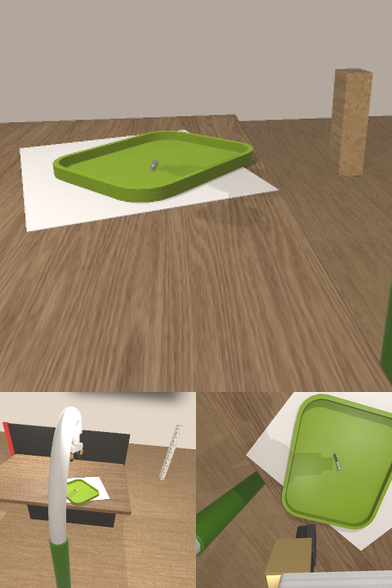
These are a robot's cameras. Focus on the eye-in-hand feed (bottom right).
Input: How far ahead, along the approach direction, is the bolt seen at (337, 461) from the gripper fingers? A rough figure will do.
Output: 24 centimeters
